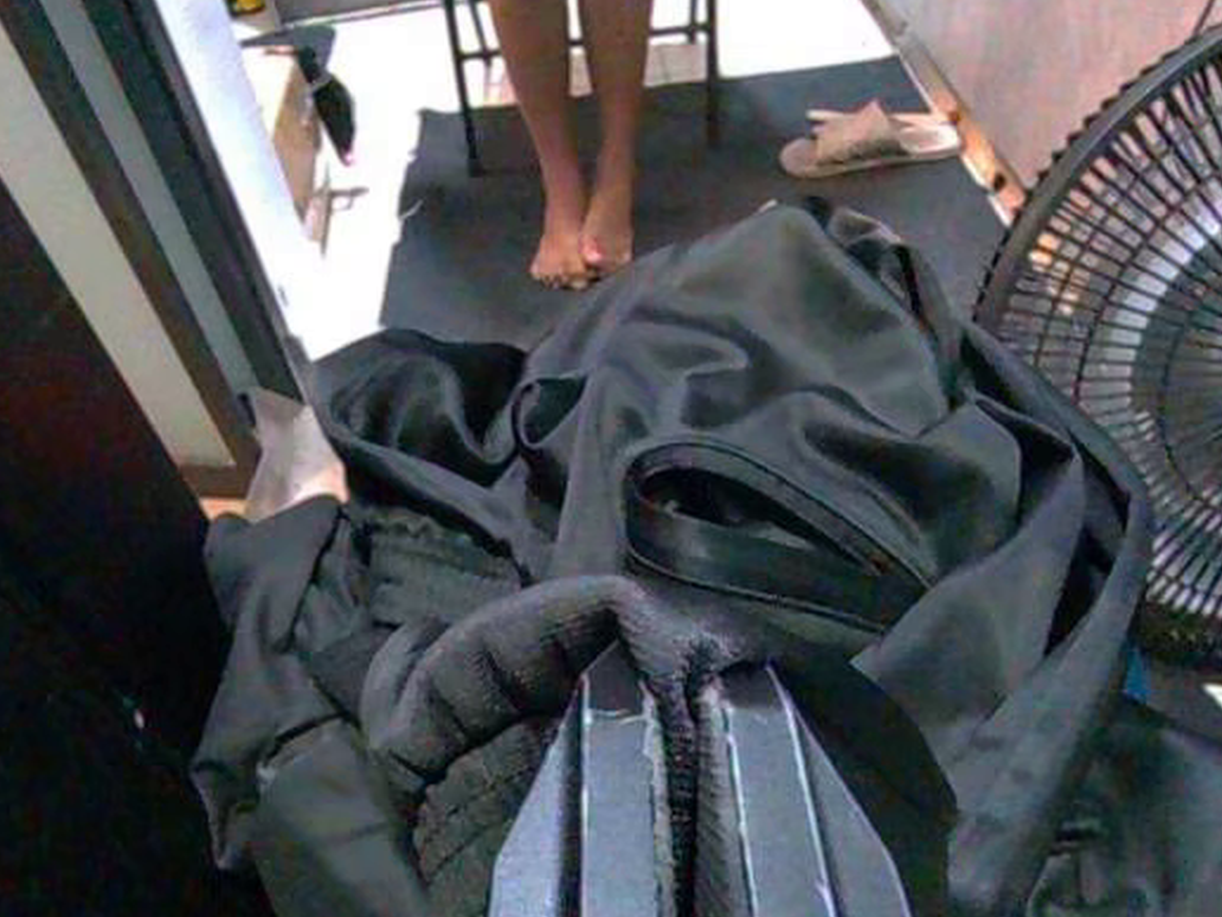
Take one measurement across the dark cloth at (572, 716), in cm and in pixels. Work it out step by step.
Real size ≈ 30.9 cm
Edges: (214, 830), (1147, 534)
Size in pixels = √((1147 - 214)² + (830 - 534)²) = 979 px
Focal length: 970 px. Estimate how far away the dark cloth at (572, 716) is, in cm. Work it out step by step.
Depth = focal length × real size / size in pixels = 970 × 30.9 / 979 = 30.6 cm
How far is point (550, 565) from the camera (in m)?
0.316
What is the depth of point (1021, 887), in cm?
24.6
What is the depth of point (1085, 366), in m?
0.457
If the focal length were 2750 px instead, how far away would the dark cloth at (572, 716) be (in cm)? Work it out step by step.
Depth = focal length × real size / size in pixels = 2750 × 30.9 / 979 = 86.8 cm
